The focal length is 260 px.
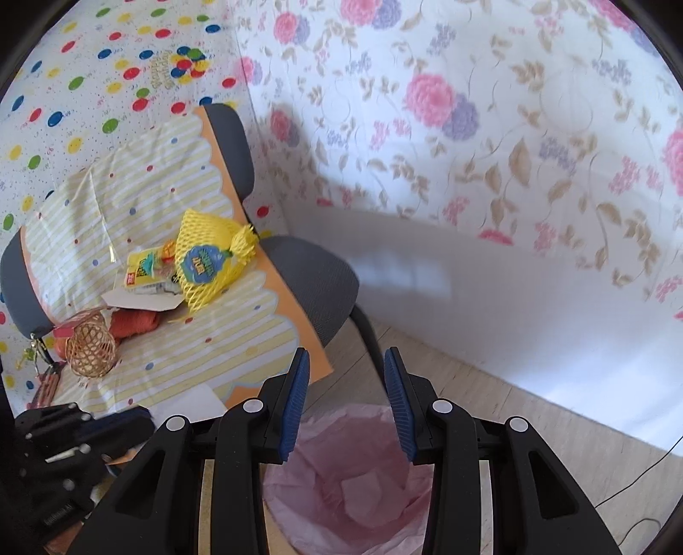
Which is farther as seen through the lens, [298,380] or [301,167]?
[301,167]

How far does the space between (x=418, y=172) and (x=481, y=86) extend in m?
0.234

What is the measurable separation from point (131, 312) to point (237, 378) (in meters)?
0.269

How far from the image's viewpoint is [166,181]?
1.382 feet

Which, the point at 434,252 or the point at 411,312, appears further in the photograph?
the point at 411,312

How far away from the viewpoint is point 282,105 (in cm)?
61.9

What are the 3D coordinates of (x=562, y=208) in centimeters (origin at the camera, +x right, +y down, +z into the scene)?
(37.0, -14.0, 31.5)

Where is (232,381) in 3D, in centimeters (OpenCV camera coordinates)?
(-12.0, 9.6, 25.3)

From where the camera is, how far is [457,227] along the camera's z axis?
0.504 meters

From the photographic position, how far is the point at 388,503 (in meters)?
0.406

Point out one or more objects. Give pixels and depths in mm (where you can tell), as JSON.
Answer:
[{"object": "yellow snack wrapper", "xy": [143, 267], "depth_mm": 398}, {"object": "white card", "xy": [141, 301], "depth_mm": 348}, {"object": "yellow foam net", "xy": [209, 265]}, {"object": "pink-lined trash bin", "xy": [354, 483], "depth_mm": 463}, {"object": "striped yellow cloth", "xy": [179, 342], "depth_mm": 311}, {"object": "small woven basket", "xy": [91, 352]}]

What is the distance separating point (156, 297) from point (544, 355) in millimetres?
827

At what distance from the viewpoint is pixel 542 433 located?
471 mm

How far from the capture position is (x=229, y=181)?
48.6cm

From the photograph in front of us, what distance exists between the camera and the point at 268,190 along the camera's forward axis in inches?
34.82

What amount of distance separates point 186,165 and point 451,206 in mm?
558

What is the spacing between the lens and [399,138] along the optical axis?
47.2 cm

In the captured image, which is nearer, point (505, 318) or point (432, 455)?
point (432, 455)
